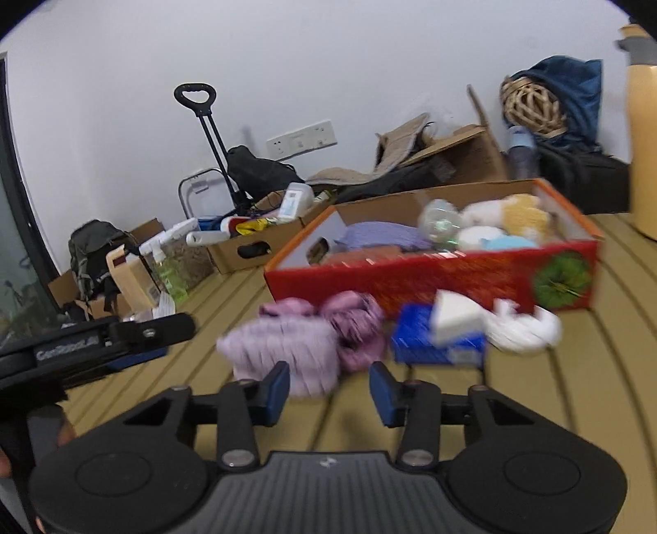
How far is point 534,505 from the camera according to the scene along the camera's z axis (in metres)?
0.04

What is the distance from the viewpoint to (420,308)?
0.26m

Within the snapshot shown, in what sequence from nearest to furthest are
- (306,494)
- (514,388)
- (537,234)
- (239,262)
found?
(306,494), (514,388), (537,234), (239,262)

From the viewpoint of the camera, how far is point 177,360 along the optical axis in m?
0.36

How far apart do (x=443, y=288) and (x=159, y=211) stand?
4.840 ft

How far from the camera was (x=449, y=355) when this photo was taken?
0.22 meters

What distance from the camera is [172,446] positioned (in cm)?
5.5

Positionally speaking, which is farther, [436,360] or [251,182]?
[251,182]

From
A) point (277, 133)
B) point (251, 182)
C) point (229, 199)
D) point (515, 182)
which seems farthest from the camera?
point (229, 199)

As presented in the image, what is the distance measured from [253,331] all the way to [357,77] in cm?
94.8

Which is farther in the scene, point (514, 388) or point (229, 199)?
point (229, 199)

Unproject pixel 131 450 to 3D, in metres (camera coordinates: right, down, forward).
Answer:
(-0.043, 0.034, 0.050)

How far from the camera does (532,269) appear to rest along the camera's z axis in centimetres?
21.1

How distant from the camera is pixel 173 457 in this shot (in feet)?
0.17

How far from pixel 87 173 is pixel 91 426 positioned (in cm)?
177.5

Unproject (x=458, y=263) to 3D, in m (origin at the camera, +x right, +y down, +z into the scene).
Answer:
(0.105, -0.027, 0.233)

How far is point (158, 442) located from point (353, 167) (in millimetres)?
1060

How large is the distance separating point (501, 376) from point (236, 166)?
0.91m

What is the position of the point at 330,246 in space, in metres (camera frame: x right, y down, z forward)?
(0.000, -0.073, 0.442)

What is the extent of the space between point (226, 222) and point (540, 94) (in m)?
0.88

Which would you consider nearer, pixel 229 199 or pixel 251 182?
pixel 251 182

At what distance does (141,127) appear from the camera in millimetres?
1078

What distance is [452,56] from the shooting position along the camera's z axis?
676 millimetres
